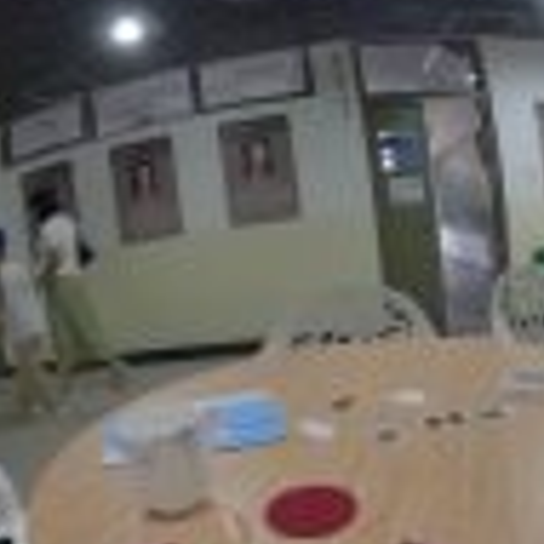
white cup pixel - 174,466
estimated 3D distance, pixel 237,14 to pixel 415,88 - 5.7 ft.
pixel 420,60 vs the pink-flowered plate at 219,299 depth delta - Pink-flowered plate not found.
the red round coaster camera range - 1.4 ft.
